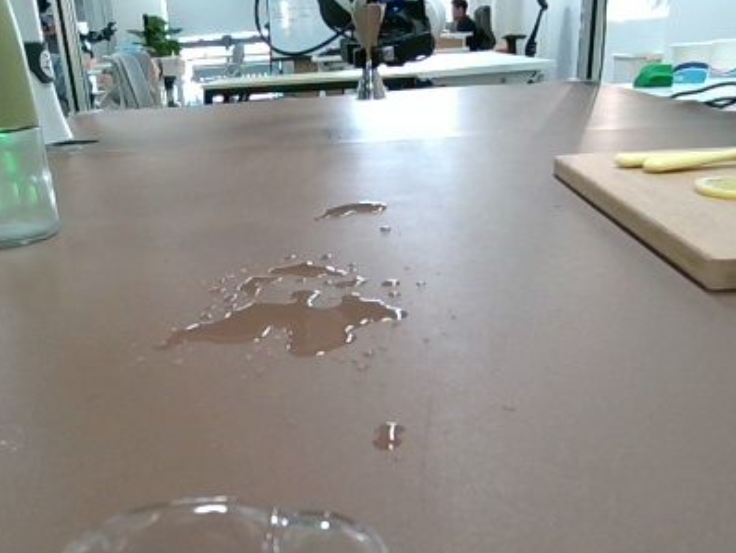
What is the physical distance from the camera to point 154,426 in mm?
259

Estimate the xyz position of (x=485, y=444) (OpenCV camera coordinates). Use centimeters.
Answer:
(3.9, 5.7, 24.2)

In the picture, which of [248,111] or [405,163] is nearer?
[405,163]

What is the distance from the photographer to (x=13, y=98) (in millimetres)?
506

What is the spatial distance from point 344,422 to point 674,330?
0.164m

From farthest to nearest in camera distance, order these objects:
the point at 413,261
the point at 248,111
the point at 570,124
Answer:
the point at 248,111
the point at 570,124
the point at 413,261

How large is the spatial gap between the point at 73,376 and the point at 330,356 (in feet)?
0.373

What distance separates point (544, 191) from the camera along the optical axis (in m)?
0.620

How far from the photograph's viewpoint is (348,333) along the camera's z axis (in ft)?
1.111

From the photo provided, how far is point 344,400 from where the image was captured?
27.5cm

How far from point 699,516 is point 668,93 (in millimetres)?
1254

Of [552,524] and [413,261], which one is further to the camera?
[413,261]

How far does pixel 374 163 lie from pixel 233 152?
23.6 centimetres

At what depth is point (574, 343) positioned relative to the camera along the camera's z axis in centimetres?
32.1

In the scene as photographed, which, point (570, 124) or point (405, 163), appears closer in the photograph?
point (405, 163)

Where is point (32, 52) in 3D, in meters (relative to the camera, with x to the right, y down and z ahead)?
(-0.476, -0.317, 1.001)

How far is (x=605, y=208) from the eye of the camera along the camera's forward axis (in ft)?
1.745

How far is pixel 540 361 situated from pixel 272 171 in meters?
0.533

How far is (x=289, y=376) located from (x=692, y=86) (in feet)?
4.329

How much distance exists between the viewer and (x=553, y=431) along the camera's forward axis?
24.9 cm

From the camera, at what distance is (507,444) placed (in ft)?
0.792

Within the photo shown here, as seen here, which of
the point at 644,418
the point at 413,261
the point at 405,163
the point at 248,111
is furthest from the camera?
the point at 248,111

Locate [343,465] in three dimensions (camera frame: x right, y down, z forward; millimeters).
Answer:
(-8, 62, 232)
